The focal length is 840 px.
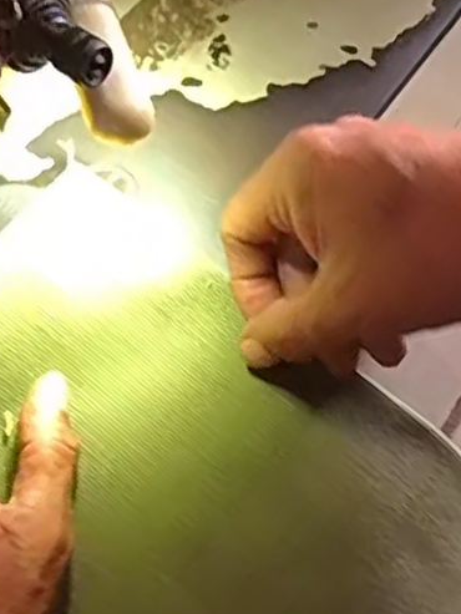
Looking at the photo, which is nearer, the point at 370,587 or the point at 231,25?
the point at 370,587

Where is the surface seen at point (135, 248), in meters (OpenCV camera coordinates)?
(-0.038, -0.023, 0.342)

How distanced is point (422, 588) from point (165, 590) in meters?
0.09

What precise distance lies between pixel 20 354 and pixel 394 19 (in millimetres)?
217

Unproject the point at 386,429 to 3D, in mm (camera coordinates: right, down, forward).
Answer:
(55, 43, 293)

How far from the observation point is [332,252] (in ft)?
0.84

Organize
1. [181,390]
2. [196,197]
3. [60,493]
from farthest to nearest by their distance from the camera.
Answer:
[196,197]
[181,390]
[60,493]

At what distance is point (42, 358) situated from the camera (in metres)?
0.31

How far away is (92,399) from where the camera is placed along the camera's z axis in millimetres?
306

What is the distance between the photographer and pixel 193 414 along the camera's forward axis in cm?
30.4

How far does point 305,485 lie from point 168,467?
49mm

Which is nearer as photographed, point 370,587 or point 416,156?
point 416,156

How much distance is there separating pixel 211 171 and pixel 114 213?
0.04 m

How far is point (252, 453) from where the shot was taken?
0.29 meters

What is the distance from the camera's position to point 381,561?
0.28 metres

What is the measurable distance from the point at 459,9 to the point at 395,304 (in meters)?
0.18

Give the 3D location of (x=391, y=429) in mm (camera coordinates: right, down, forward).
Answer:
(57, 43, 293)

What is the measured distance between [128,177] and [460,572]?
200 mm

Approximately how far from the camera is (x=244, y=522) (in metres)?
0.29

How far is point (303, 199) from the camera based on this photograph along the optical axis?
0.848ft

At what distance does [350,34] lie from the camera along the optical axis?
0.37 metres

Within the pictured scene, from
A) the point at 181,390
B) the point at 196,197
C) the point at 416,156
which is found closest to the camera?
the point at 416,156
